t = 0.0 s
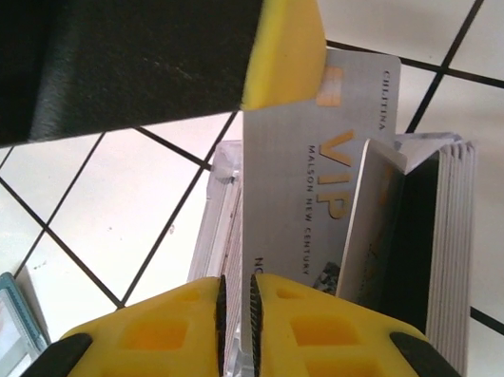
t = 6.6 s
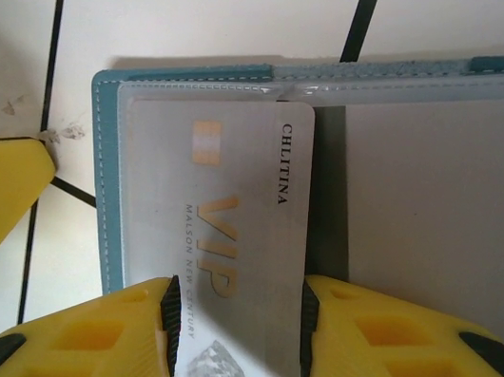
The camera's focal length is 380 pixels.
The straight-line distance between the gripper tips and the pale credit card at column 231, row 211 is 22 millimeters.
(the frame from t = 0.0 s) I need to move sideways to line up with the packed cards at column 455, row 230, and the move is 59 millimeters to the right.
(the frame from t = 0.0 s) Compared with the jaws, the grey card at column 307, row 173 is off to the right.
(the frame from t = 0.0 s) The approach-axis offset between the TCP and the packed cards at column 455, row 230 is 14 millimeters.
